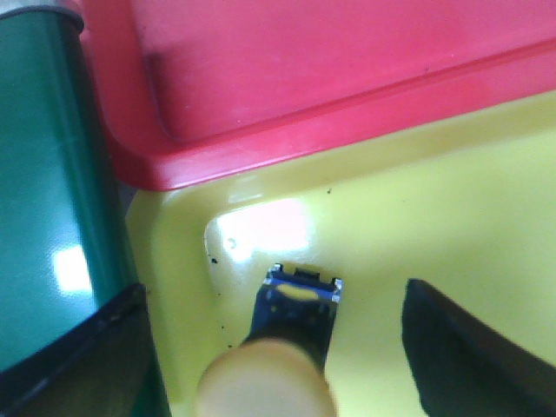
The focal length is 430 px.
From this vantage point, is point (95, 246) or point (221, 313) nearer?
point (95, 246)

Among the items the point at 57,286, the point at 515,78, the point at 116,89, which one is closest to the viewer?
the point at 57,286

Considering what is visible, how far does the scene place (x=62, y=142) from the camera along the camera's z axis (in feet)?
0.44

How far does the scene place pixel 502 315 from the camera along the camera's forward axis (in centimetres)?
18.1

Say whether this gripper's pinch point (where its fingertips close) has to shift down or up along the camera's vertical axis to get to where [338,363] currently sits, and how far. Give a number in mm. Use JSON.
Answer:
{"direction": "down", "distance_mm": 41}

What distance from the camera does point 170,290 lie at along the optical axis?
0.17m

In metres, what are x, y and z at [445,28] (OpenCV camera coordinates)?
(0.074, -0.074, 0.188)

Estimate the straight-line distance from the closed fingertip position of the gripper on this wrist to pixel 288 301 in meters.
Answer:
0.05

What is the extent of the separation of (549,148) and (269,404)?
0.514 ft

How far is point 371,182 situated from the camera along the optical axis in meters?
0.19

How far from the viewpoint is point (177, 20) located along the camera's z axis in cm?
20.5

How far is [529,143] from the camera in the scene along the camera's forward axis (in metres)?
0.18

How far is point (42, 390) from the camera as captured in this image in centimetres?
6.8

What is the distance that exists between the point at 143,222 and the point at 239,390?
0.08 m

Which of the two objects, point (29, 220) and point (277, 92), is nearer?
point (29, 220)

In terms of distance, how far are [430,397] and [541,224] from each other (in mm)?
116

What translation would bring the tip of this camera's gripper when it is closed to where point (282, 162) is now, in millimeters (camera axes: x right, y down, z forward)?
(0, -46, 50)

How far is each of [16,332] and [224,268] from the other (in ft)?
0.28

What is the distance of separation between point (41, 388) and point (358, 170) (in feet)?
0.47

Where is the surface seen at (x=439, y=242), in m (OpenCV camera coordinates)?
(0.071, 0.019, 0.186)

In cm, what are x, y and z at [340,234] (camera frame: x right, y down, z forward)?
(2.9, 1.6, 19.2)

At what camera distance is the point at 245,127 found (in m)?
0.19

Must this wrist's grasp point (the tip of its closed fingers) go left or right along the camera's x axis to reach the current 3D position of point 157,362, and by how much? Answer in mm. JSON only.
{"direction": "left", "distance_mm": 40}

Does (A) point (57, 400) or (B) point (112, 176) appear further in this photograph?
(B) point (112, 176)

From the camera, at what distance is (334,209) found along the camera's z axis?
19.3 centimetres

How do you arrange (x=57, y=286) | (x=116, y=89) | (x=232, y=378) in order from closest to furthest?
(x=232, y=378)
(x=57, y=286)
(x=116, y=89)

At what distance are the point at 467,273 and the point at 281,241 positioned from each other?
0.265 ft
